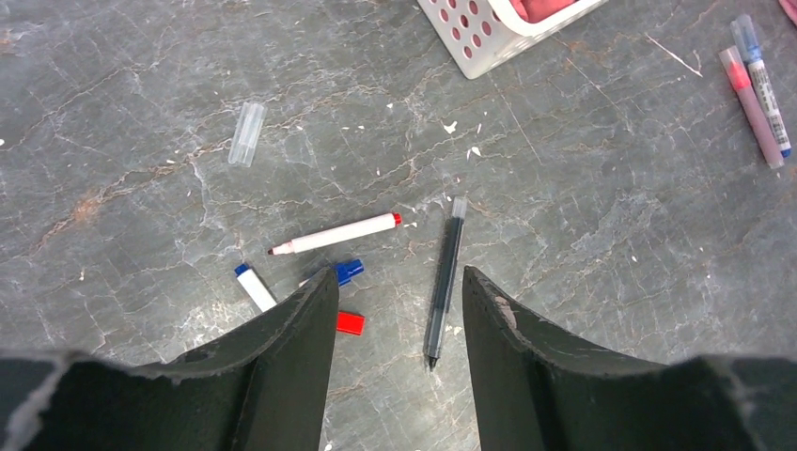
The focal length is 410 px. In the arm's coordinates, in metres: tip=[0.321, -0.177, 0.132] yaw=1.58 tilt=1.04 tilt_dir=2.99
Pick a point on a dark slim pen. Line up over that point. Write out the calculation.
Dark slim pen: pixel (441, 300)
Going straight down, the gripper lands at: (354, 280)
Error right in the picture: about 0.058 m
Error up in the picture: about -0.014 m
Picture right, in the arm's axes = (cos(yaw), sin(yaw)) = (cos(1.58), sin(1.58)) = (-0.009, 1.000)
Picture up, in the arm's axes = (-sin(yaw), cos(yaw)) = (-1.000, -0.009)
Move = error right * picture right + error up * picture up = 0.058 * (-0.009, 1.000) + (-0.014) * (-1.000, -0.009) = (0.013, 0.058) m
Goal = tip + move = (0.321, -0.177) + (0.013, 0.058) = (0.334, -0.119) m
Distance to move = sqrt(0.013^2 + 0.058^2) = 0.059 m
Already lined up (within 0.02 m)? 0.059 >= 0.02, so no
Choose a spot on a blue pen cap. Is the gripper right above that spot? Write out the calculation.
Blue pen cap: pixel (347, 270)
Going straight down, the gripper lands at: (354, 280)
Error right in the picture: about -0.006 m
Error up in the picture: about 0.007 m
Picture right, in the arm's axes = (cos(yaw), sin(yaw)) = (cos(1.58), sin(1.58)) = (-0.009, 1.000)
Picture up, in the arm's axes = (-sin(yaw), cos(yaw)) = (-1.000, -0.009)
Move = error right * picture right + error up * picture up = -0.006 * (-0.009, 1.000) + 0.007 * (-1.000, -0.009) = (-0.007, -0.006) m
Goal = tip + move = (0.321, -0.177) + (-0.007, -0.006) = (0.314, -0.183) m
Distance to move = sqrt((-0.007)^2 + (-0.006)^2) = 0.009 m
Lined up (within 0.02 m)? 0.009 < 0.02, so yes
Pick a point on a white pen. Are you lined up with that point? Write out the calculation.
White pen: pixel (358, 229)
Going straight down, the gripper lands at: (354, 280)
Error right in the picture: about 0.001 m
Error up in the picture: about 0.032 m
Picture right, in the arm's axes = (cos(yaw), sin(yaw)) = (cos(1.58), sin(1.58)) = (-0.009, 1.000)
Picture up, in the arm's axes = (-sin(yaw), cos(yaw)) = (-1.000, -0.009)
Move = error right * picture right + error up * picture up = 0.001 * (-0.009, 1.000) + 0.032 * (-1.000, -0.009) = (-0.032, 0.001) m
Goal = tip + move = (0.321, -0.177) + (-0.032, 0.001) = (0.289, -0.176) m
Distance to move = sqrt((-0.032)^2 + 0.001^2) = 0.032 m
Lined up (within 0.02 m)? 0.032 >= 0.02, so no
